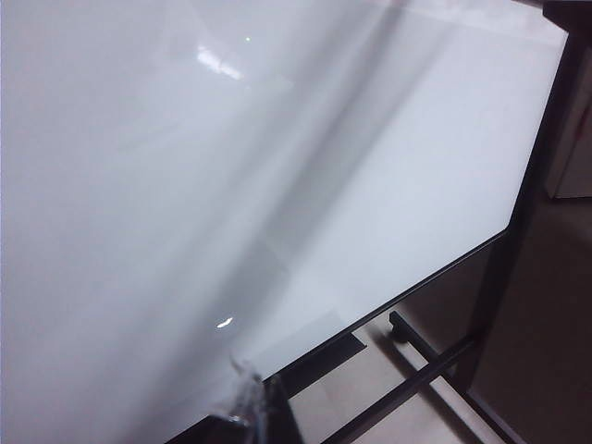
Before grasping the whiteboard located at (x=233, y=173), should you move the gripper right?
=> nope
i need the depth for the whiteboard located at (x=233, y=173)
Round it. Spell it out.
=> thirteen inches
